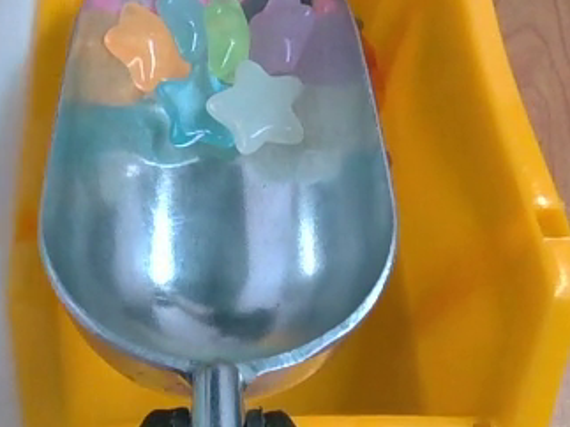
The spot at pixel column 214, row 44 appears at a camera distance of 132 millimeters.
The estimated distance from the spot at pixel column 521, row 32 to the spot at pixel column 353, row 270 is 218 millimeters.
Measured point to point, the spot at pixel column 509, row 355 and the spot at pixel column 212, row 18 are 99 millimeters apart.
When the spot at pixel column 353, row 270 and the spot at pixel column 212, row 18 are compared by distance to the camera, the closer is the spot at pixel column 353, row 270.
